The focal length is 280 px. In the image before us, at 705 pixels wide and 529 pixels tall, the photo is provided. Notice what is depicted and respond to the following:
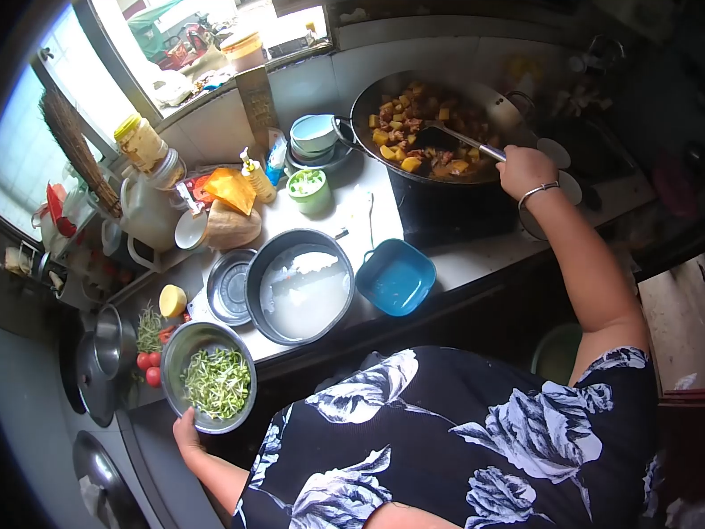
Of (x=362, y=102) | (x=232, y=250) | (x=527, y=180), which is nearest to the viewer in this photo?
(x=527, y=180)

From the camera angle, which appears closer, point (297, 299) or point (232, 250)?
point (297, 299)

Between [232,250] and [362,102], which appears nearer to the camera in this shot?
[362,102]

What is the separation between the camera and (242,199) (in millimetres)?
656

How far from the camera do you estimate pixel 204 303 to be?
0.688m

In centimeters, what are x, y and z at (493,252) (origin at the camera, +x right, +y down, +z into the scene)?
(34.0, -3.1, 60.5)

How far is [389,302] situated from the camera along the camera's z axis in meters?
0.614

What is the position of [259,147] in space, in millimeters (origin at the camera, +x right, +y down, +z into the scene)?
(-288, -347, 740)

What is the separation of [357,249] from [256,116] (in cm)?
46.7

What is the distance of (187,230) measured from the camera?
721mm

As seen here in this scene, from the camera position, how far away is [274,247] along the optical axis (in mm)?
591

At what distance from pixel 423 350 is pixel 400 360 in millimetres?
31

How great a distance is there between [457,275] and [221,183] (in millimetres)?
630

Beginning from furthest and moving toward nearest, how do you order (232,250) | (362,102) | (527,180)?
(232,250)
(362,102)
(527,180)

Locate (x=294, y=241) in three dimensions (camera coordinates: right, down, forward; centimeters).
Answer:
(-12.8, -5.0, 59.7)

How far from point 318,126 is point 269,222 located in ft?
0.982

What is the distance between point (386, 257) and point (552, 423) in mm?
510

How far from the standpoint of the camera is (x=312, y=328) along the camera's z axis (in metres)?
0.561

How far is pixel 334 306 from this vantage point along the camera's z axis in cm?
57.0

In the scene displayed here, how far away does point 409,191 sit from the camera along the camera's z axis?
1.988 feet

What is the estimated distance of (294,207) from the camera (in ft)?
2.486

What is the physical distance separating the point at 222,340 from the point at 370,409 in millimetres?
398

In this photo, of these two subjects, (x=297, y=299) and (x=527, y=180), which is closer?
(x=527, y=180)
